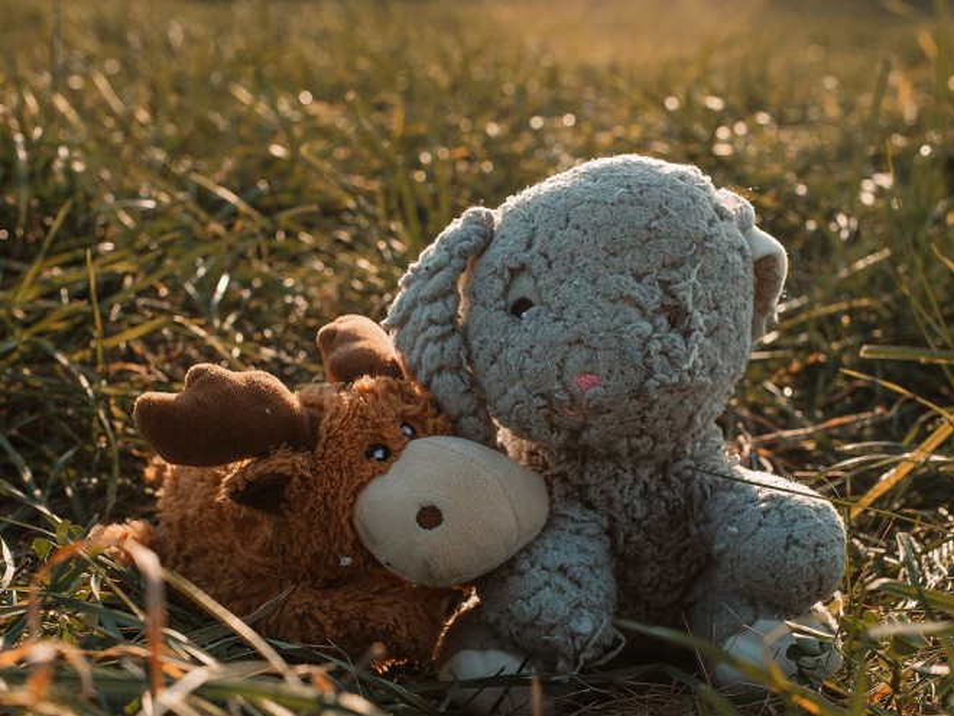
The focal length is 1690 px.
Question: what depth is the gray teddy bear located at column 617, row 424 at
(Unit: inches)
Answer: about 30.2 inches

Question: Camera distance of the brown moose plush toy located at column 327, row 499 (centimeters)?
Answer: about 76.7 centimeters

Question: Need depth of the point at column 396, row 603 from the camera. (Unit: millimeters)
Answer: about 784 millimeters

